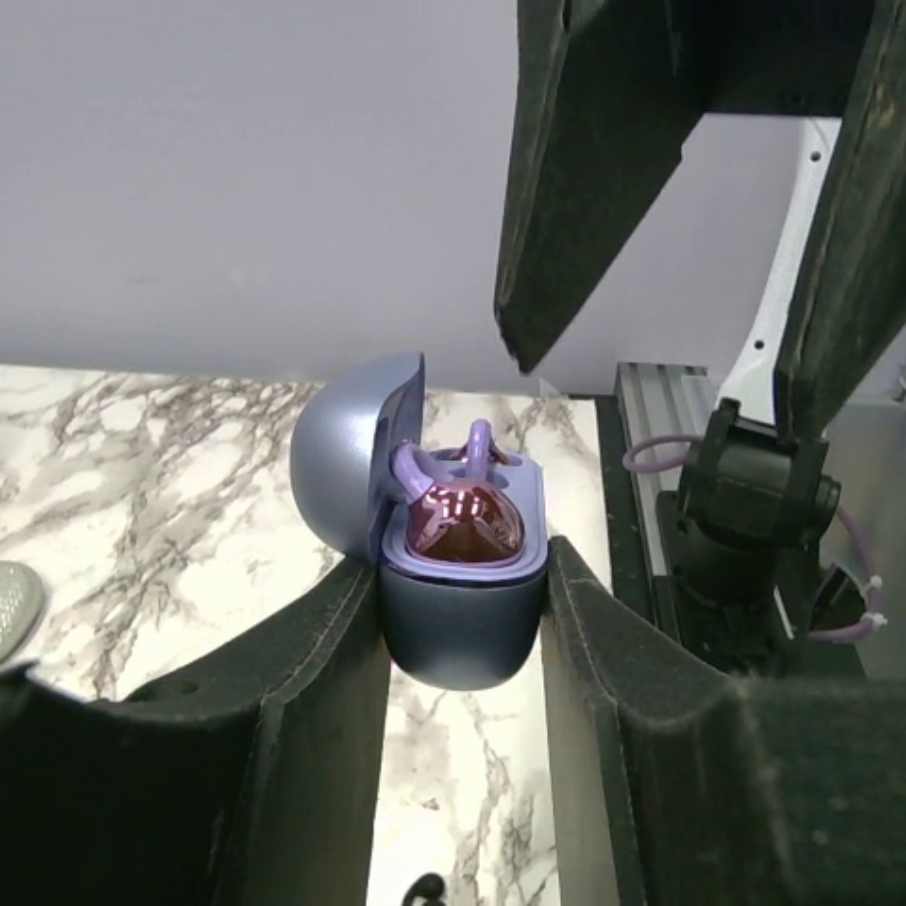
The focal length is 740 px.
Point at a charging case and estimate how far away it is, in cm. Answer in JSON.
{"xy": [459, 621], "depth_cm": 9.8}
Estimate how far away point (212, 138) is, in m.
0.640
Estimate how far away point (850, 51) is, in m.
0.133
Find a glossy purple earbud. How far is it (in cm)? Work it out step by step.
Pixel: (463, 520)
Opposite edges: (409, 517), (498, 490)
Size in pixels = √((498 − 409)² + (517 − 490)²) = 93 px
Physical size ≈ 1.5 cm
Distance from the camera = focal length × physical size / size in pixels = 740 × 1.5 / 93 = 11.9 cm
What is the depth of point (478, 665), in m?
0.083
